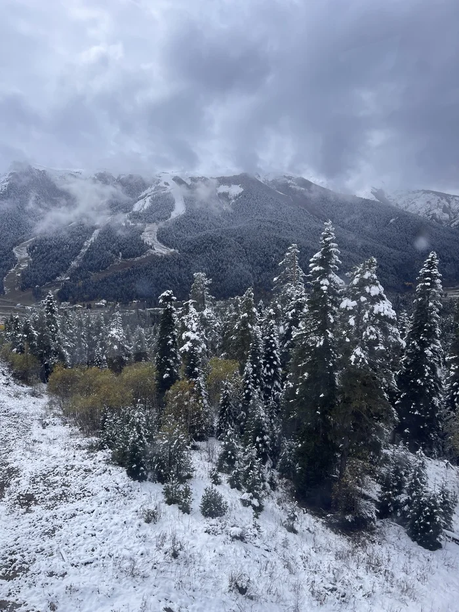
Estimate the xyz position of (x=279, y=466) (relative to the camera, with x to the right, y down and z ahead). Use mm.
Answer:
(3460, 11228, 22375)

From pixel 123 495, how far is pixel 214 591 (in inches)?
270

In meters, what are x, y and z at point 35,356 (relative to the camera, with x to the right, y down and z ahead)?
(-29.19, 7.58, 48.06)

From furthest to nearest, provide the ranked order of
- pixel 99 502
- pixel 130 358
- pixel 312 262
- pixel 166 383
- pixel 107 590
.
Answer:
pixel 130 358 → pixel 166 383 → pixel 312 262 → pixel 99 502 → pixel 107 590

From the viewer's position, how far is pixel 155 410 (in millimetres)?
33812

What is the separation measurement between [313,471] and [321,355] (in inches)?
282

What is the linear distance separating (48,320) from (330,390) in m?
48.7

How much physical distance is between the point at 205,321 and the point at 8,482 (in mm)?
27312

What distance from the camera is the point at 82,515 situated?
14992mm

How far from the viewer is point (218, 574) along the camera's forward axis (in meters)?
12.5

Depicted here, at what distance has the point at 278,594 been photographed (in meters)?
12.2

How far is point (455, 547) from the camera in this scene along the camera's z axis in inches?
649

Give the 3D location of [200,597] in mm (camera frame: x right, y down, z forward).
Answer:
(-1038, 10382, 11391)

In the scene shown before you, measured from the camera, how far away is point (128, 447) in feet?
60.6

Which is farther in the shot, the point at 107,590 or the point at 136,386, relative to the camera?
the point at 136,386

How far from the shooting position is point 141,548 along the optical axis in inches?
517

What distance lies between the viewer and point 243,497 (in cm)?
1778

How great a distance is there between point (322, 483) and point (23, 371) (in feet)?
150

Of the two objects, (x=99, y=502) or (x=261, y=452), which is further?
(x=261, y=452)

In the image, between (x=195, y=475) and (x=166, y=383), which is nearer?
(x=195, y=475)

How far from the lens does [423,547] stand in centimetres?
1623

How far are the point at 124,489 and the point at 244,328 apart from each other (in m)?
19.8

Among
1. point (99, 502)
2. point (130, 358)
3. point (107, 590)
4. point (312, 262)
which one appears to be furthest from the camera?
point (130, 358)
